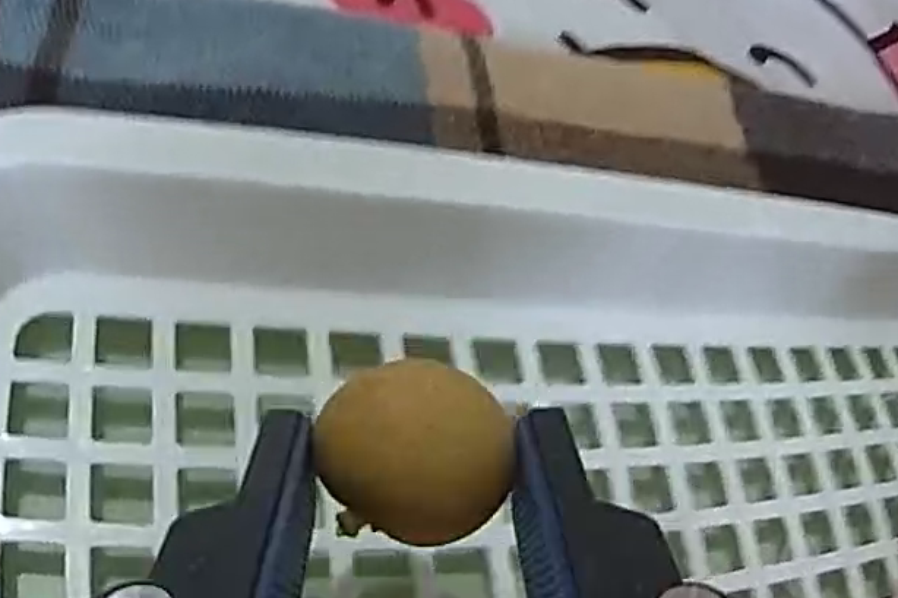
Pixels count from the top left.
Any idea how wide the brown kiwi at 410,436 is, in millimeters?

roughly 26 mm

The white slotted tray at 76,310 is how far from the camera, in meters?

roughly 0.166 m

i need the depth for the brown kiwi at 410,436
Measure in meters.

roughly 0.111 m

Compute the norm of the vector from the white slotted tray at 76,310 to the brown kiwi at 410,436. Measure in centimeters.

roughly 8.5 cm

